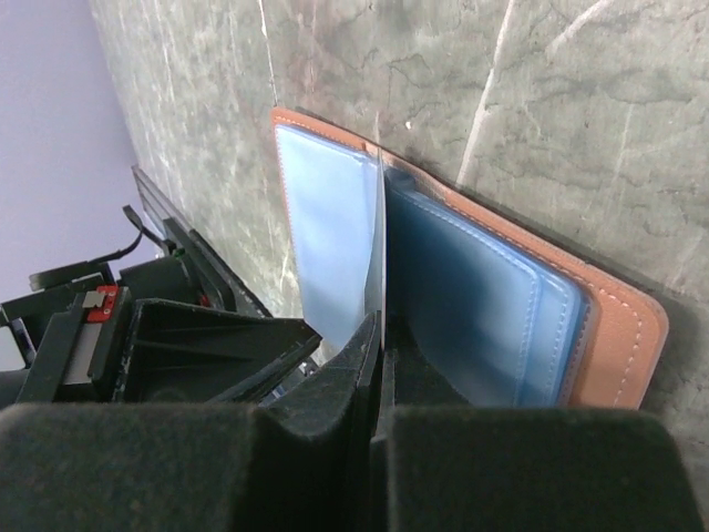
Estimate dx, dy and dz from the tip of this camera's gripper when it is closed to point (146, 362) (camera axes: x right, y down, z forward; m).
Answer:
(-0.096, 0.022, 0.059)

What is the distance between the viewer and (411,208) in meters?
0.129

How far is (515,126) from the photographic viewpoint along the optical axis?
9.9cm

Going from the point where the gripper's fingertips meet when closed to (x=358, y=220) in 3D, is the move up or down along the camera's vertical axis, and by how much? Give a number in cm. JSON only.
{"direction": "up", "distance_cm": 3.3}

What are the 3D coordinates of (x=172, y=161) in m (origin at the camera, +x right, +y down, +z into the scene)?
(-0.162, -0.094, 0.451)

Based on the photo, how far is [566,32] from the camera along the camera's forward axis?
0.271 feet

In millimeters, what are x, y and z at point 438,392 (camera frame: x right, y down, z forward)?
(15, 23, 85)

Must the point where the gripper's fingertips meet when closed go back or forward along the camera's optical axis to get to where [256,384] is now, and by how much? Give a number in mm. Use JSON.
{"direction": "forward", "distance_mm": 60}

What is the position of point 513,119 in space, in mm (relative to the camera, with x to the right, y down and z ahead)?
(34, -31, 99)

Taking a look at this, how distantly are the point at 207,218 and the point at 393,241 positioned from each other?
0.949 feet

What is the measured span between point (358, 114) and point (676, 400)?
116mm

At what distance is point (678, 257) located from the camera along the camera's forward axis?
3.04 inches

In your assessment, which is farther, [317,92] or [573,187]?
[317,92]

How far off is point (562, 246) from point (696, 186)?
3.1cm

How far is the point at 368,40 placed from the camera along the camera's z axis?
0.136m

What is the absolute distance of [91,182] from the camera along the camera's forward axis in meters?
0.682

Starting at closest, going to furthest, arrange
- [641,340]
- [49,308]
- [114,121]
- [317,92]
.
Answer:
[641,340], [317,92], [49,308], [114,121]

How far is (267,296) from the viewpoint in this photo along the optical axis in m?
0.319

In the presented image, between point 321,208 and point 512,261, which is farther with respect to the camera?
point 321,208

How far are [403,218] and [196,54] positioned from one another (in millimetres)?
209

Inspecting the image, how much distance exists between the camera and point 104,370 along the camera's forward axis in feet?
0.590

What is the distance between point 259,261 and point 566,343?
23.9 cm

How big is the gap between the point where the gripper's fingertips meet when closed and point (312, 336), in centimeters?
9.0

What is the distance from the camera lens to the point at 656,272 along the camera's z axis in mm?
82

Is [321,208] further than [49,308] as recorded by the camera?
No

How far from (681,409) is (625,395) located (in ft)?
0.034

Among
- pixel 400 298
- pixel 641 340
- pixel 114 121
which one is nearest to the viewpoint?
pixel 641 340
